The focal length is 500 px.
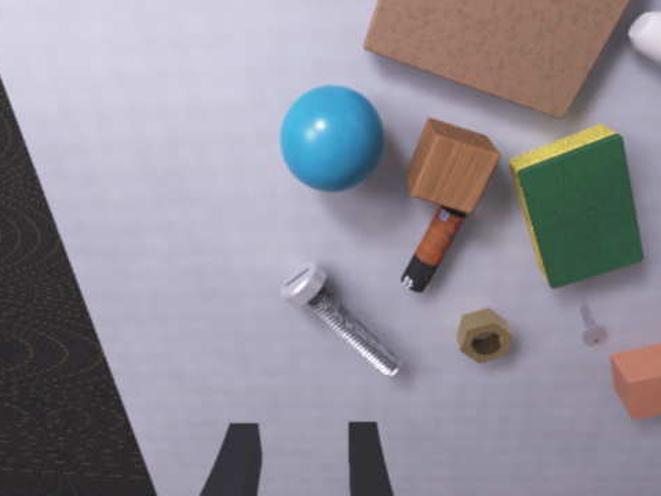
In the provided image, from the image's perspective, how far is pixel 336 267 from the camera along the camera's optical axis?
40.3 cm

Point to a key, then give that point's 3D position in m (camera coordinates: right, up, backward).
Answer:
(591, 328), at (0.220, -0.068, -0.418)

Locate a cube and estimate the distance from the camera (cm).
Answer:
(450, 166), 31.1 cm

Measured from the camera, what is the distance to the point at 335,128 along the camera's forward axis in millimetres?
283

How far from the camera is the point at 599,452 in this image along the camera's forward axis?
1.632 ft

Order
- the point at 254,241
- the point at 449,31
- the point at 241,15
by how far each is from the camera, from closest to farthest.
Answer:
the point at 449,31, the point at 241,15, the point at 254,241

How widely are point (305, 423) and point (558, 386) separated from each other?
0.796 ft

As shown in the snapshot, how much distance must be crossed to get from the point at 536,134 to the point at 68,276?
1.452 metres

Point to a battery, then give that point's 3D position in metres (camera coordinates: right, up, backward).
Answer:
(433,248), at (0.076, -0.001, -0.367)

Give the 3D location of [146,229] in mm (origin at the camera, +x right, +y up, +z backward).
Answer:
(-145, 15, -393)

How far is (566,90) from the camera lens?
30.6 centimetres

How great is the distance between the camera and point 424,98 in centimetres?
33.4

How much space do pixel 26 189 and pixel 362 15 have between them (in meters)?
1.311

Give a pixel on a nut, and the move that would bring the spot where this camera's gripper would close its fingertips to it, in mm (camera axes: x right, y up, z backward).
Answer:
(489, 343), offset (143, -33, -299)

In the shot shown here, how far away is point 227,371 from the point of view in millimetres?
465

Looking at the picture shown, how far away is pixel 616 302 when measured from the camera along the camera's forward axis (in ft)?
1.338

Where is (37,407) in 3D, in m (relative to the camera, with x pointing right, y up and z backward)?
(-1.023, -0.556, -1.745)

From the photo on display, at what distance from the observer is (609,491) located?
0.526 metres

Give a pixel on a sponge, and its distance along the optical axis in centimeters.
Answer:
(579,205), 33.7 centimeters

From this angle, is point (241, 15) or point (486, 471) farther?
point (486, 471)

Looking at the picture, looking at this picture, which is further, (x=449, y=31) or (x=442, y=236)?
(x=442, y=236)

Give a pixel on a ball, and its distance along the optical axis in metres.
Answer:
[332,138], 0.284 metres
